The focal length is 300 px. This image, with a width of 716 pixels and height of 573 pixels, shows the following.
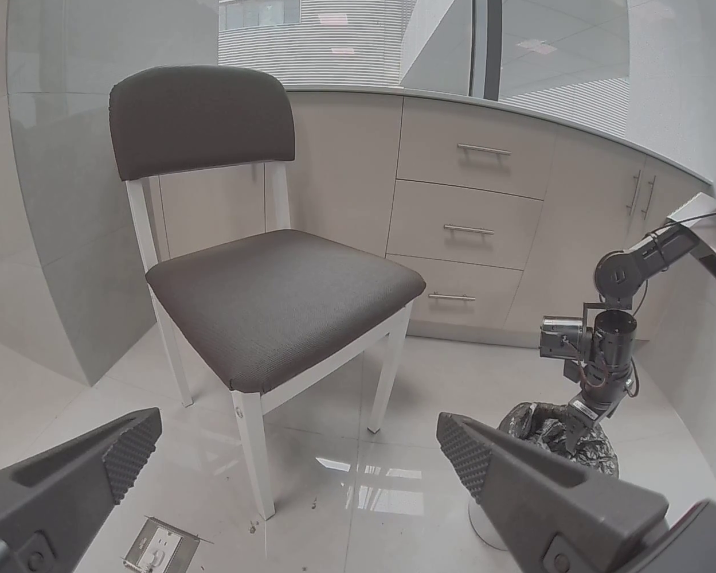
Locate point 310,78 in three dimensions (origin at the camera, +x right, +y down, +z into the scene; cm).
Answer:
(-17.9, -94.5, 115.7)

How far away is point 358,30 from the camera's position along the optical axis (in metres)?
1.04

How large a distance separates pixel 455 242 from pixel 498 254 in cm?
14.6

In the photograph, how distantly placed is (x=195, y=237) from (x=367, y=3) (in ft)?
4.03

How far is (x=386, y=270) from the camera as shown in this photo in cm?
50.8

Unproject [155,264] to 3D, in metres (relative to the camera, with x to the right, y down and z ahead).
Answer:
(-0.375, -0.039, 0.470)

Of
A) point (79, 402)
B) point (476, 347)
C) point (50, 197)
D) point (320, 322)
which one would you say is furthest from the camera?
point (476, 347)

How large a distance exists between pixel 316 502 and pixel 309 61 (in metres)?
1.58

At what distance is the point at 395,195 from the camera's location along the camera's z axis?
825mm

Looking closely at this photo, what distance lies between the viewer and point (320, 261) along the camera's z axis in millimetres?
517

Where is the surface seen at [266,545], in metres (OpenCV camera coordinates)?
(-0.148, 0.506, 0.448)

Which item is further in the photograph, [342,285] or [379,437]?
[379,437]

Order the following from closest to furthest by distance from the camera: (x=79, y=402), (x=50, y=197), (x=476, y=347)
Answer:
(x=50, y=197) < (x=79, y=402) < (x=476, y=347)

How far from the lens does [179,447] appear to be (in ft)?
1.89

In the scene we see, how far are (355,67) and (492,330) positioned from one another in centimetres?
122.5

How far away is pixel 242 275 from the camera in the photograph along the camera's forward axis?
1.460 ft

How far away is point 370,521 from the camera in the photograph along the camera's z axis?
20.90 inches

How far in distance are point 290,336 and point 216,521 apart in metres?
0.48

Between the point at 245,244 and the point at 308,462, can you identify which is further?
the point at 308,462

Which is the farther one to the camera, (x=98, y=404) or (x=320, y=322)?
(x=98, y=404)

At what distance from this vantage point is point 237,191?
0.82 m

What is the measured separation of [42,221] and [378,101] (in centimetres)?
88.4

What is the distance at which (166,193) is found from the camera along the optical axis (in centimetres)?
81.9
